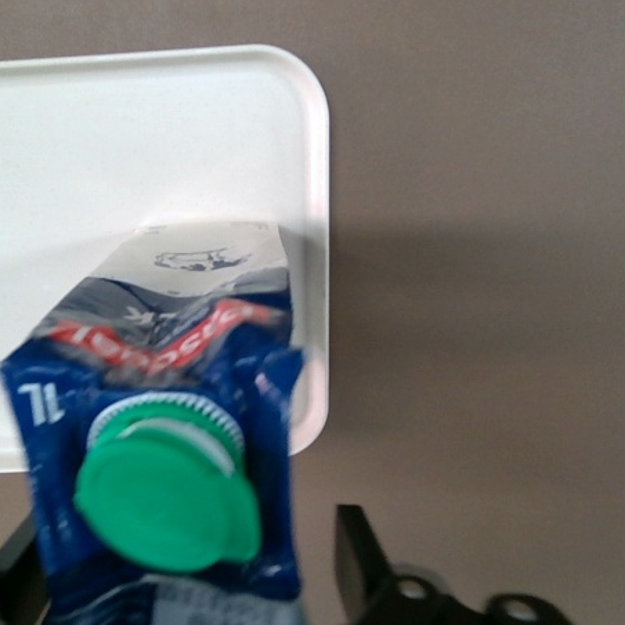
Q: fingertip offset to the milk at (169,396) in gripper frame? Use a full sentence.
The end effector reaches the milk at (169,396) with its fingertips after moving 0.3cm to the left, 5.4cm up and 5.5cm back.
Q: fingertip offset to the tray at (71,174) in gripper frame? Use a full sentence.
The end effector reaches the tray at (71,174) with its fingertips after moving 7.5cm to the left, 12.6cm up and 12.6cm forward.
